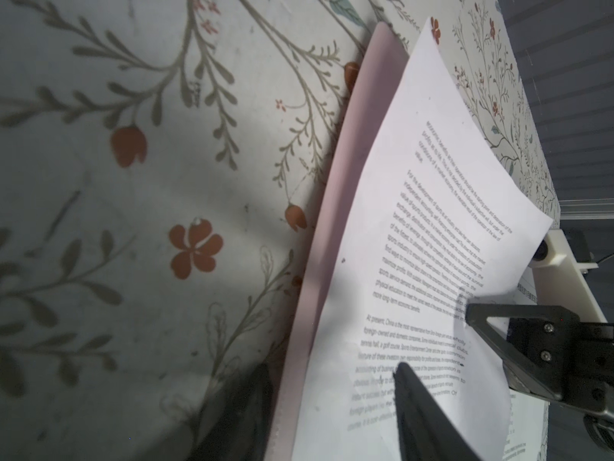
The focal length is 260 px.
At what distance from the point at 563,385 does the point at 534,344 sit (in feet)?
0.094

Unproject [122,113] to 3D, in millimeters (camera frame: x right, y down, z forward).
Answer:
(-48, -29, 73)

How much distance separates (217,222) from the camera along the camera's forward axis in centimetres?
8.8

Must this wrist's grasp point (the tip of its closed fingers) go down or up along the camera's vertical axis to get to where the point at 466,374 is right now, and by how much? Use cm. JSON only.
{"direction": "down", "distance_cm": 5.9}

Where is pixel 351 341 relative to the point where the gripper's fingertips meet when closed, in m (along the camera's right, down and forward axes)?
(0.014, 0.000, 0.032)

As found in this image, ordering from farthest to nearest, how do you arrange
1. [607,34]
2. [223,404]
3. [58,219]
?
1. [607,34]
2. [223,404]
3. [58,219]

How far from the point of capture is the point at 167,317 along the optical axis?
0.080 metres

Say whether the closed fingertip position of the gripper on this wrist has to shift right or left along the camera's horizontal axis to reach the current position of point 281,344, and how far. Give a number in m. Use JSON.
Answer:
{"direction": "left", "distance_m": 0.018}

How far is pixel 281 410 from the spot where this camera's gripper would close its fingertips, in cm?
2.5

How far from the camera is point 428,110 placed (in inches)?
5.51

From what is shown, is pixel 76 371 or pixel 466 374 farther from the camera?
pixel 466 374

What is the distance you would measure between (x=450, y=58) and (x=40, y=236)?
0.253m

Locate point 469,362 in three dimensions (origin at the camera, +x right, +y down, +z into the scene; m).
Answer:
(0.135, 0.102, 0.202)

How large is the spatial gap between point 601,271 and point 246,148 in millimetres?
899

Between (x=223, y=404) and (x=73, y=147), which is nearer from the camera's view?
(x=73, y=147)

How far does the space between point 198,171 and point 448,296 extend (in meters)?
0.181

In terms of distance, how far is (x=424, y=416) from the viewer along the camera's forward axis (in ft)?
0.216

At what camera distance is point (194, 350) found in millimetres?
84

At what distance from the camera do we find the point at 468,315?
19.5 cm

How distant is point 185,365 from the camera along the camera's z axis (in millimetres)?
83

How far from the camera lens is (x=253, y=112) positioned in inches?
3.75

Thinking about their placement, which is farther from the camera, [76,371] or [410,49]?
[410,49]

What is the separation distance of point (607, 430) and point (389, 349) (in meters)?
0.200

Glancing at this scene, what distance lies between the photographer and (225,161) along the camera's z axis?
90mm

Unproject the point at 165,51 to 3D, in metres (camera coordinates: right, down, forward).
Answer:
(-0.040, -0.048, 0.079)

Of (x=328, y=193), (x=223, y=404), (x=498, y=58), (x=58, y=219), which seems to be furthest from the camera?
(x=498, y=58)

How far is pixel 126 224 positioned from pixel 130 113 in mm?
28
